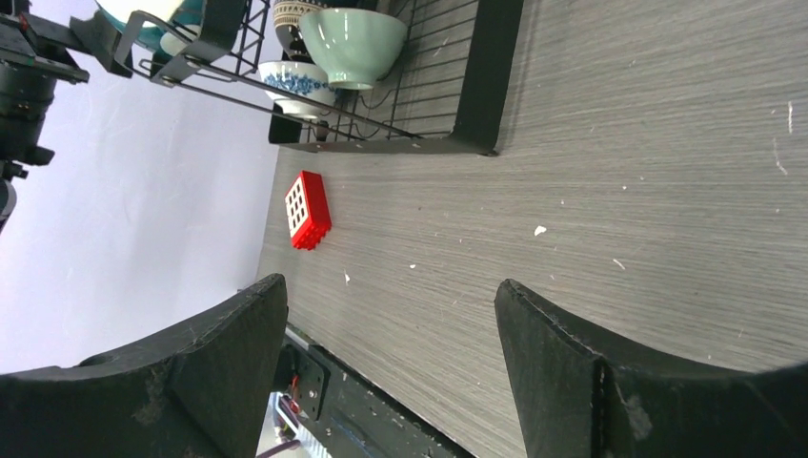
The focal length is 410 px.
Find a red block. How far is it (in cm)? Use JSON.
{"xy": [307, 214], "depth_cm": 57.0}
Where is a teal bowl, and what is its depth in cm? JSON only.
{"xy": [354, 37], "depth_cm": 41.3}
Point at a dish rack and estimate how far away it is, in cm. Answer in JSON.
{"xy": [430, 110], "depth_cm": 43.4}
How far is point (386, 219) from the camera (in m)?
0.476
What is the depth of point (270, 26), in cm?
79.8
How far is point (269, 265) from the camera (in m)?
0.741
